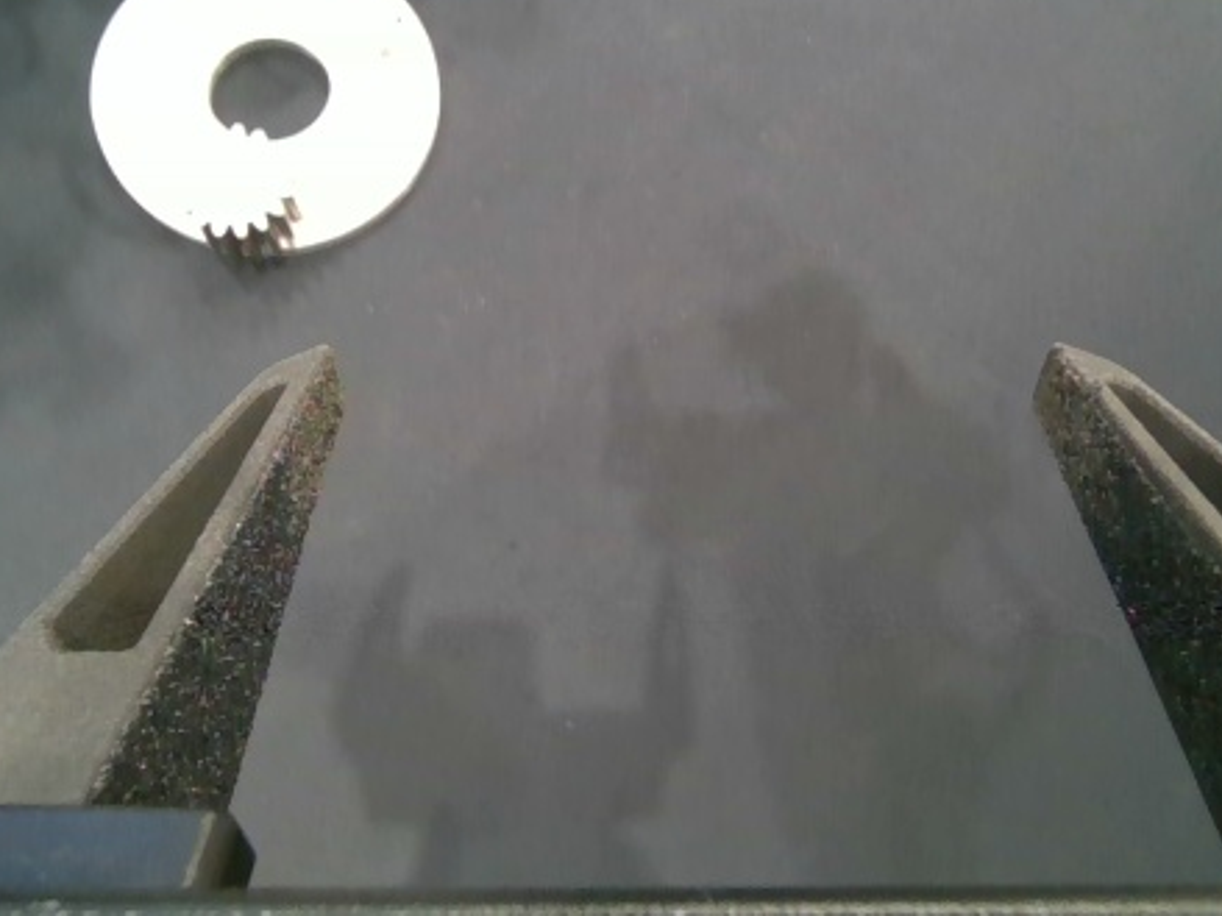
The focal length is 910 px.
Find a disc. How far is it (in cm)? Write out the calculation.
Pixel: (371, 107)
Edges: (97, 132), (435, 61)
Size in pixels = sqrt((435 - 97)^2 + (132 - 61)^2) = 345 px
Physical size ≈ 13.7 cm
Depth = focal length * physical size / size in pixels = 910 * 13.7 / 345 = 36.1 cm
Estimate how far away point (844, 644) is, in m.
0.360
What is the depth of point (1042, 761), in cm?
36.0
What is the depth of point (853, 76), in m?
0.411
